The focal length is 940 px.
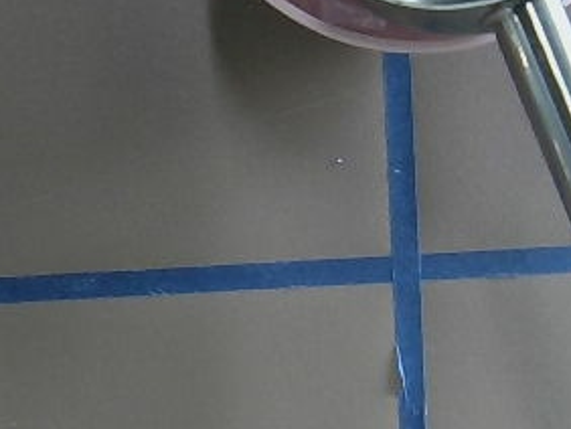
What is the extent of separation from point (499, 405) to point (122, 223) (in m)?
0.155

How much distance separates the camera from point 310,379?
1.127 ft

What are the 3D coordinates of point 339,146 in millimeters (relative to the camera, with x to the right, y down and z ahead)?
(20, -25, 347)

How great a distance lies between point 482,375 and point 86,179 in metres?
0.164

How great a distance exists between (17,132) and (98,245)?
0.172 ft

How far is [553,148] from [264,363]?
147 millimetres

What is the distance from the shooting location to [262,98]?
0.350 m

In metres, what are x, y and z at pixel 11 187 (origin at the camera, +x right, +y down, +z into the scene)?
(-0.103, -0.010, 0.353)

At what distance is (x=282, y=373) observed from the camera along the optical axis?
0.344 m

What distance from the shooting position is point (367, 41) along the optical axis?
281 mm

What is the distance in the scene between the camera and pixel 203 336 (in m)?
0.346

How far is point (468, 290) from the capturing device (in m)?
0.343

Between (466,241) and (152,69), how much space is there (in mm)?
132

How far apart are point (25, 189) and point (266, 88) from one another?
0.098 m

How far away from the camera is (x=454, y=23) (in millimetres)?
256

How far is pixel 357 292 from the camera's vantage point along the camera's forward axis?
34.4 cm

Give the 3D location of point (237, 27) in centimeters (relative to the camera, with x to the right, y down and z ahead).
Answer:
(-1.8, -6.9, 35.1)

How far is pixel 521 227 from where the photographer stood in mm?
343
